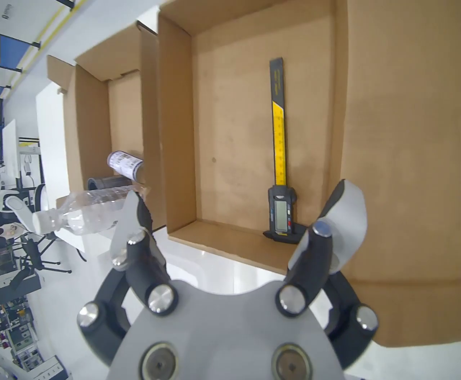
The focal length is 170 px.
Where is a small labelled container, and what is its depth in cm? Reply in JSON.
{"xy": [125, 164], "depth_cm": 31.5}
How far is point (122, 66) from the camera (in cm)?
31.3
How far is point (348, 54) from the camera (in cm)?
12.8
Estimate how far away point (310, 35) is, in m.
0.191
